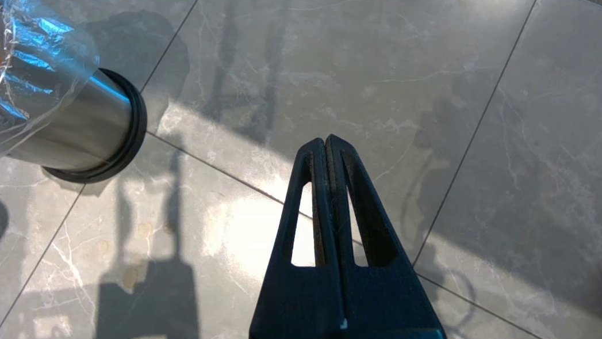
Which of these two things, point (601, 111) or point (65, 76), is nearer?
point (65, 76)

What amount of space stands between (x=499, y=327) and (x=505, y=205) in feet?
0.638

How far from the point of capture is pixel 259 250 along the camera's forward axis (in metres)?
0.635

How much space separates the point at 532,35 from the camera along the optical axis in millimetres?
667

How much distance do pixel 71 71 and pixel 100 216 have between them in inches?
11.94

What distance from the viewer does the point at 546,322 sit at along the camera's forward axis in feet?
1.921

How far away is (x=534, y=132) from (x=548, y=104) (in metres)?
0.059

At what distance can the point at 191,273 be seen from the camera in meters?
0.637

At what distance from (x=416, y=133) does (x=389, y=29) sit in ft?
0.674

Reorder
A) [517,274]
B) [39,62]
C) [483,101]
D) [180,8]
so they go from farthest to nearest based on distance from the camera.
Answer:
[180,8] → [483,101] → [517,274] → [39,62]

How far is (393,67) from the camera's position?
26.55 inches

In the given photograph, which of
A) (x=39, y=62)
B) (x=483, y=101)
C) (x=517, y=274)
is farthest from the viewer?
(x=483, y=101)

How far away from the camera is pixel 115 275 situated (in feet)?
2.115

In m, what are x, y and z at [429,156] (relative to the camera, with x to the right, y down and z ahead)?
(0.222, -0.021, 0.641)

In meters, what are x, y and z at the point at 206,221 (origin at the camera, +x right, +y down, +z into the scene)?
(-0.169, 0.092, 0.650)

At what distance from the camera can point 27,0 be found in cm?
43.4

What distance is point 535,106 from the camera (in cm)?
64.4

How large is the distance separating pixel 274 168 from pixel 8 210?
0.509 metres

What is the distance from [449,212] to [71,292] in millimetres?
674

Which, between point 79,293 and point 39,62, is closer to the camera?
point 39,62

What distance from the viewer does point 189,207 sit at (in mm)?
657

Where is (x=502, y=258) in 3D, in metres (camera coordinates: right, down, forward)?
(0.331, 0.147, 0.605)
